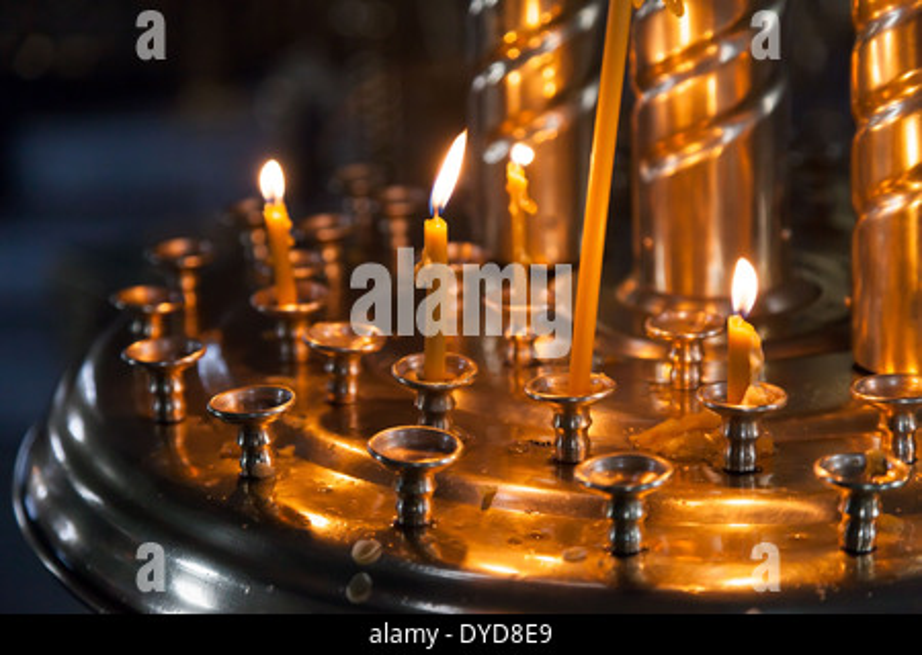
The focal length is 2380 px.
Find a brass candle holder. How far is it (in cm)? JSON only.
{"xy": [625, 494], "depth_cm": 74.1}
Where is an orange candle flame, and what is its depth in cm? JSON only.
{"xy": [744, 287], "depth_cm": 81.6}
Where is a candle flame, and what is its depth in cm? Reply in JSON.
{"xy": [449, 175], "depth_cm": 83.9}
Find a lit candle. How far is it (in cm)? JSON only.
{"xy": [439, 250], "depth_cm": 82.7}
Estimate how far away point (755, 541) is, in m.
0.76
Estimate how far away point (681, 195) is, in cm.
93.3
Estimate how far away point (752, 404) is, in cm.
79.7
